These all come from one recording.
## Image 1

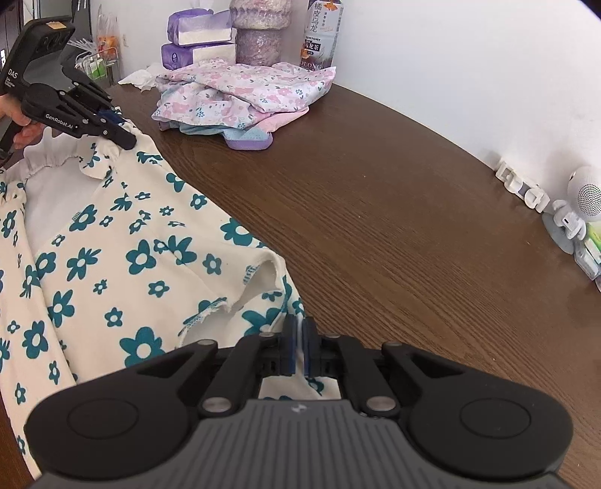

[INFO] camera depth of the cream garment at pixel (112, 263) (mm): 181
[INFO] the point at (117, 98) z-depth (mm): 379
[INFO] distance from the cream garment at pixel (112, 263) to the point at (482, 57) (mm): 543
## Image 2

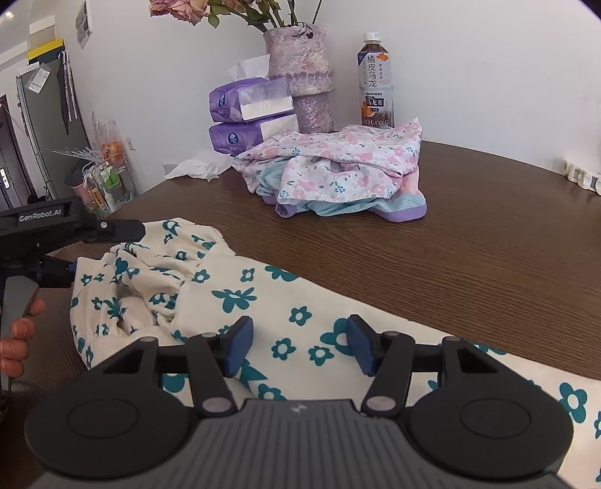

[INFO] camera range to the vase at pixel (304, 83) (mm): 458
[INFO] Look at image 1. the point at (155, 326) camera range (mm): 158
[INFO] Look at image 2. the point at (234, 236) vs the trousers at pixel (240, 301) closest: trousers at pixel (240, 301)
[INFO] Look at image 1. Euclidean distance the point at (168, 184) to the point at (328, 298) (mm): 169
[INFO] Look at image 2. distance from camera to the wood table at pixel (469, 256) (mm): 212
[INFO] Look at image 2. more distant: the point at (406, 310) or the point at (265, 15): point at (265, 15)
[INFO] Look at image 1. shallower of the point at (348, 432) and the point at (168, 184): point at (348, 432)
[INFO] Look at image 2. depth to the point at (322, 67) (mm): 452
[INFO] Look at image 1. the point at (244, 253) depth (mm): 178
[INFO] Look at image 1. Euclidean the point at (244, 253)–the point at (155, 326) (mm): 75
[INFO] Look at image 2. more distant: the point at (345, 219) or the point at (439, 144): point at (439, 144)
